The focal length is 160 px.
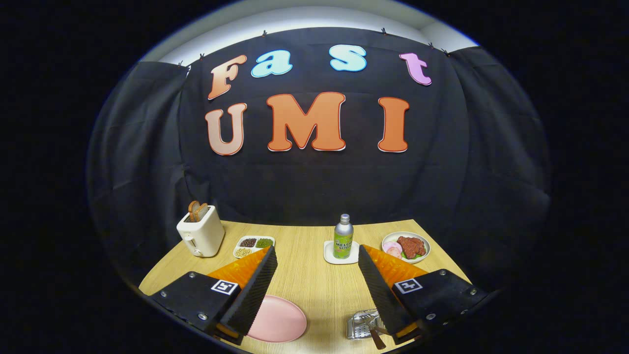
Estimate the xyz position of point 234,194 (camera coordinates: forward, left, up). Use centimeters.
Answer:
(79.0, 45.4, -6.8)

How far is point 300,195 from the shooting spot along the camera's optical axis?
2.497 feet

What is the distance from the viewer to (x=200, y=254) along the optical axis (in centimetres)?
40.4

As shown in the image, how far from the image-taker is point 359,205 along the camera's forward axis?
2.505 ft

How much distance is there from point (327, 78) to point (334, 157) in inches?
16.56

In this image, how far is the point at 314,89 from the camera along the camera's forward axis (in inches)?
23.05

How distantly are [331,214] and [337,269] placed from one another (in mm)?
373

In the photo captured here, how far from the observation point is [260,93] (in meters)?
0.596

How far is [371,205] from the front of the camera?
0.761 m

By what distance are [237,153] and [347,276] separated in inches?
29.72

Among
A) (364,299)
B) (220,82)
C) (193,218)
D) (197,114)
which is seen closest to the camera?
(364,299)

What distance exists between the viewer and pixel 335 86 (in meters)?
0.575

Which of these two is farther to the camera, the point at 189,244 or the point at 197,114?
the point at 197,114

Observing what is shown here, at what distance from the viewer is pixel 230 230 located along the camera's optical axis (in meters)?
0.644

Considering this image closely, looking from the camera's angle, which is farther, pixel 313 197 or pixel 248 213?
pixel 248 213

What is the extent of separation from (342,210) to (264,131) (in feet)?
1.860

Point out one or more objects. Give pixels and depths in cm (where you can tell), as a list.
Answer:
- bottle (342, 237): 44.6 cm
- tray (253, 246): 53.1 cm
- brown handle (377, 338)
- food plate (406, 247): 47.4 cm
- toaster (200, 231): 40.8 cm
- wire holder (361, 324)

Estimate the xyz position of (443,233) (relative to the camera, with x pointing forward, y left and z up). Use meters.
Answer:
(0.804, -0.868, -0.398)
